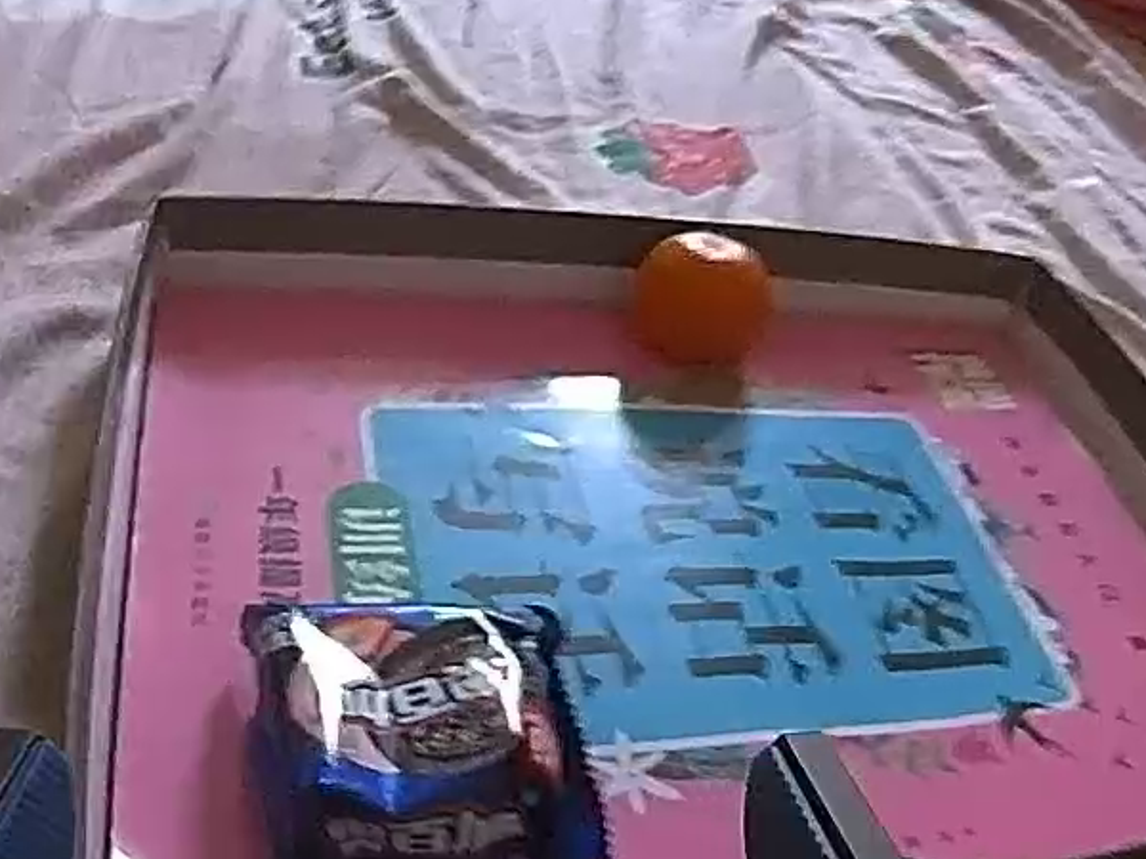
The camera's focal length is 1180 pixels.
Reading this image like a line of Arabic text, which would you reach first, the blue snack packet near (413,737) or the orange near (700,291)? The orange.
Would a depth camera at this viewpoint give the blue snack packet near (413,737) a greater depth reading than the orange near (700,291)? No.
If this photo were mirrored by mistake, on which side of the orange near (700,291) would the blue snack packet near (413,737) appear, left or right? Right.
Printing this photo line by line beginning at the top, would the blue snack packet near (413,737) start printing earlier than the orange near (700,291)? No.
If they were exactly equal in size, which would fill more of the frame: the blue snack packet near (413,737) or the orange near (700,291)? The blue snack packet.
